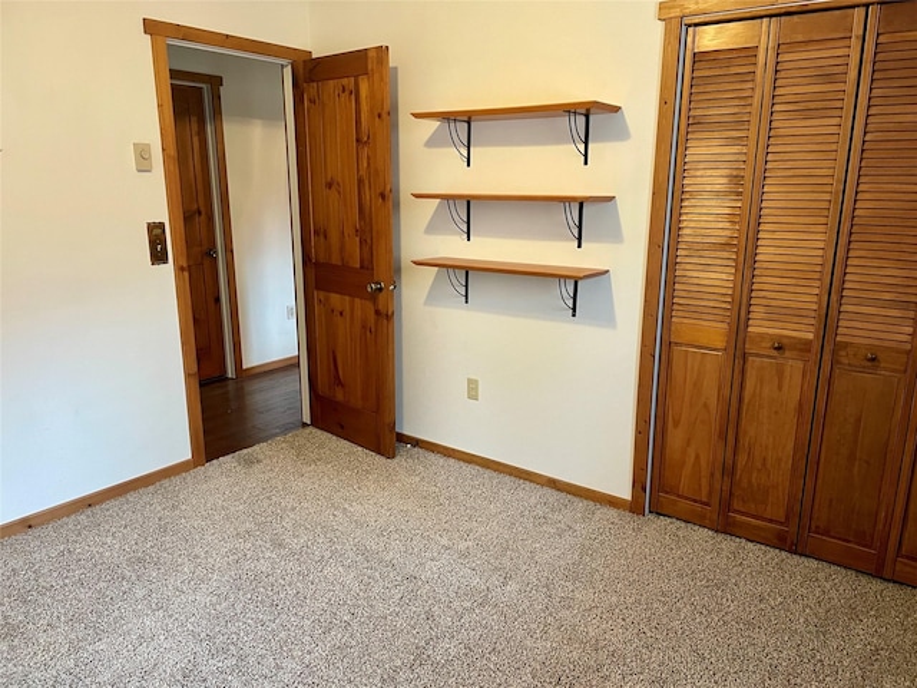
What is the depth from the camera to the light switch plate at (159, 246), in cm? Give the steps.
Opposite edges: (155, 221), (159, 265)
Real size across the line of sight ≈ 19.8 cm
Size in the image = √((159 − 155)² + (265 − 221)²) = 44 px
Focal length ≈ 650 px
Distance = focal length × real size ÷ size in the image = 650 × 19.8 ÷ 44 = 292.5 cm
